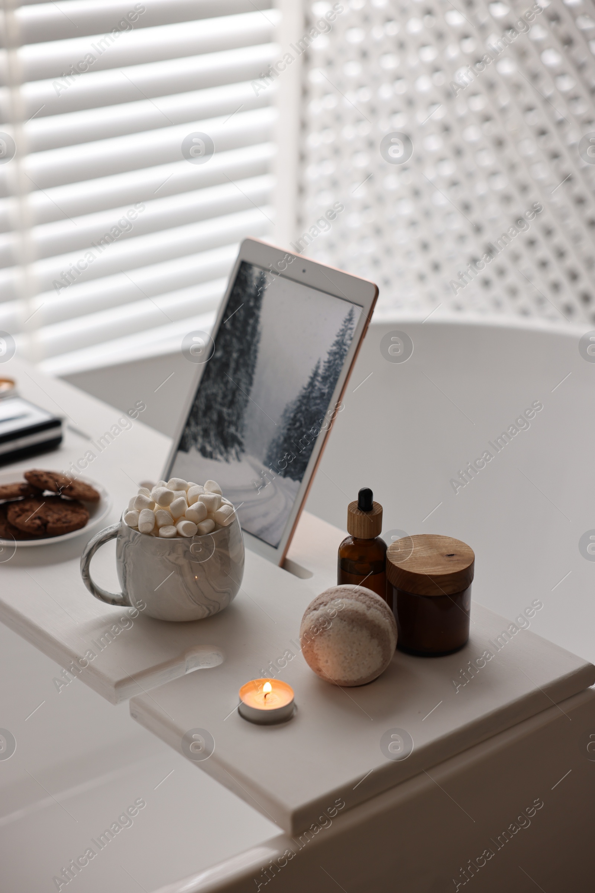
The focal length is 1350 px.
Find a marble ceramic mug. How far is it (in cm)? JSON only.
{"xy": [171, 570], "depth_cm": 97.2}
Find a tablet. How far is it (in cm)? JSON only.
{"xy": [270, 386], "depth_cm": 115.4}
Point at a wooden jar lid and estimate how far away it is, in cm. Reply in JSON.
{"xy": [430, 565], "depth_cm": 95.3}
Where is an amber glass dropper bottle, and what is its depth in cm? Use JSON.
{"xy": [364, 546], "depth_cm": 98.3}
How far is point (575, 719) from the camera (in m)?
0.944
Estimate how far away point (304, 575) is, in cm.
110.2
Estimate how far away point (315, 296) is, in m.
1.122
